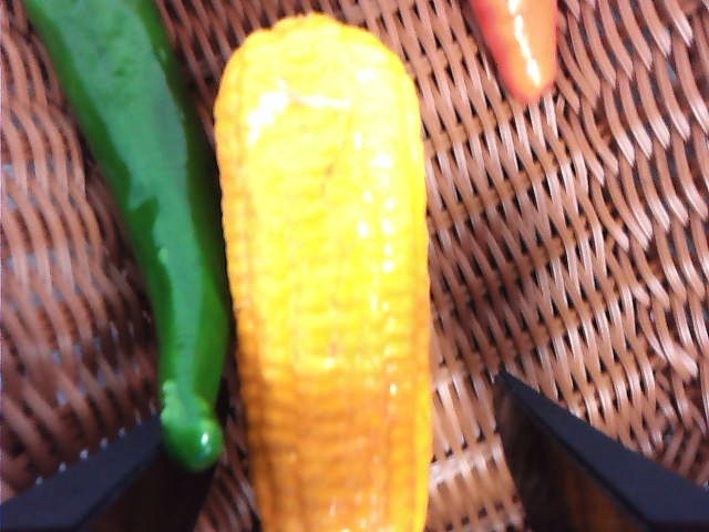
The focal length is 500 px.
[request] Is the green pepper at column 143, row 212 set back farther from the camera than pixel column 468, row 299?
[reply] No
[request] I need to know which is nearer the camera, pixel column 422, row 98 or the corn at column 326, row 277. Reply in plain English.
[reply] The corn at column 326, row 277 is closer.
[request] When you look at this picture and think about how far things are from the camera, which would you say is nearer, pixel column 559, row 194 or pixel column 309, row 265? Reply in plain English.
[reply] Pixel column 309, row 265 sits closer.
